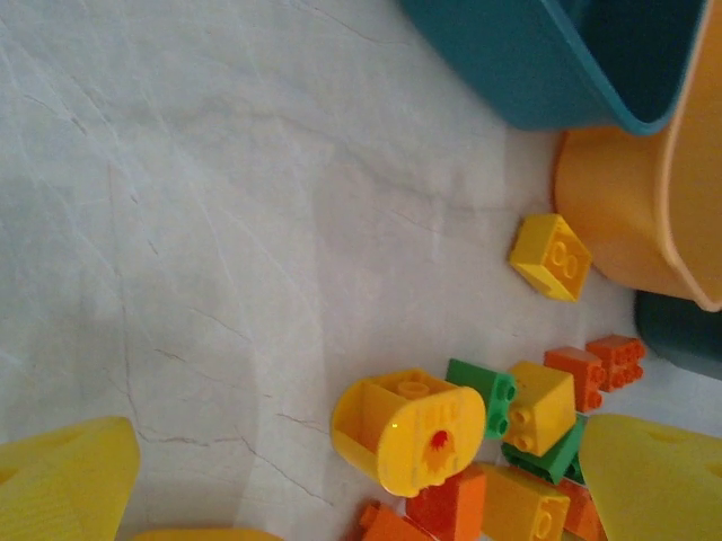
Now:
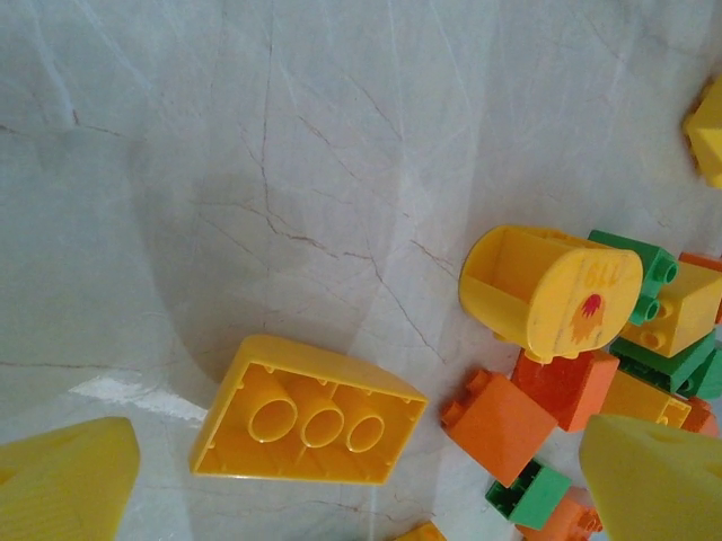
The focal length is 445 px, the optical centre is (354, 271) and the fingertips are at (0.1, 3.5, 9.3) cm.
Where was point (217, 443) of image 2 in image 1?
out of view
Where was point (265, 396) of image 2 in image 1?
out of view
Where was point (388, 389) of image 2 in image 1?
out of view
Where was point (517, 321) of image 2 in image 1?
[372, 471]
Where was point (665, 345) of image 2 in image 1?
[533, 445]
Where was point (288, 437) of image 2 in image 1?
out of view
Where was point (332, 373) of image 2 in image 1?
out of view
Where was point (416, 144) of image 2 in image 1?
[265, 341]
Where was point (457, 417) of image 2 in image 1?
out of view
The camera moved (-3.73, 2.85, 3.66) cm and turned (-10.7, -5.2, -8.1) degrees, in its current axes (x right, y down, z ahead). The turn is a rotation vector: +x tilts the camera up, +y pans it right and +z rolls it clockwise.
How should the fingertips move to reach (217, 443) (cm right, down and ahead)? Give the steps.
Same point in image 1: out of view, so can't triangulate
Depth ≈ 10.8 cm
Right of the camera = (x − centre x) × depth / focal length = (217 − 354) × 10.8 / 445 = -3.3 cm
Down from the camera = (y − centre y) × depth / focal length = (443 − 271) × 10.8 / 445 = 4.2 cm
Offset = (right, down, depth) − fingertips = (-3.3, 4.2, 10.8) − (0.1, 3.5, 9.3) = (-3.4, 0.7, 1.5) cm
Between the fingers? maybe
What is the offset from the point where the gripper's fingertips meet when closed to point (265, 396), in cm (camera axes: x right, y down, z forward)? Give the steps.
Same point in image 1: out of view, so can't triangulate
Depth ≈ 10.8 cm
Right of the camera = (x − centre x) × depth / focal length = (265 − 354) × 10.8 / 445 = -2.2 cm
Down from the camera = (y − centre y) × depth / focal length = (396 − 271) × 10.8 / 445 = 3.0 cm
Offset = (right, down, depth) − fingertips = (-2.2, 3.0, 10.8) − (0.1, 3.5, 9.3) = (-2.3, -0.5, 1.5) cm
Between the fingers? no
